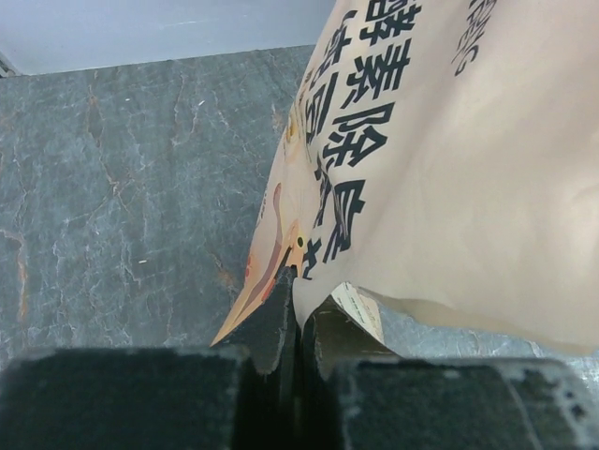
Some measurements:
If you measured from the camera, how much farther would the surface at [62, 117] be than the surface at [178, 236]? Tell me briefly.

Close to 0.089 m.

From this vantage point, how far off is the surface at [137, 223]? Tell me briefly.

Around 0.356 m.

What's the distance to the surface at [471, 230] from the camera position? Tell me briefly.

0.074 m.

Compared with the surface at [160, 29], is the surface at [69, 330] farther from the camera? (Y/N)

N

Straight-line distance, the surface at [510, 214] to the surface at [69, 330]? Tell me briefly.

Roughly 0.338 m.

Give the depth of the surface at [510, 214] relative to the camera. Tell me briefly.

The depth is 0.069 m.

What distance is there between the surface at [137, 223] and the surface at [62, 117]? Tell me briefly.

The distance is about 0.177 m.

